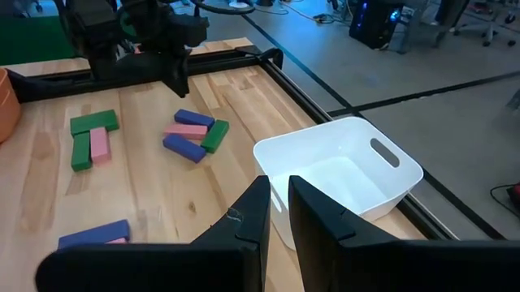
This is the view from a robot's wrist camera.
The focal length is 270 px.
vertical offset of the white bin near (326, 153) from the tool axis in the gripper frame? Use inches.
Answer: down: 4.5in
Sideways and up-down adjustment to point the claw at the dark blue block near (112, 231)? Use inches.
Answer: left: 7.5in; down: 6.2in
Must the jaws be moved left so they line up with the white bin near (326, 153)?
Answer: no
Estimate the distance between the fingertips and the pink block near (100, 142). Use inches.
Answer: 16.7in
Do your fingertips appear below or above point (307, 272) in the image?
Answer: above
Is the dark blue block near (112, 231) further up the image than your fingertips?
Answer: no
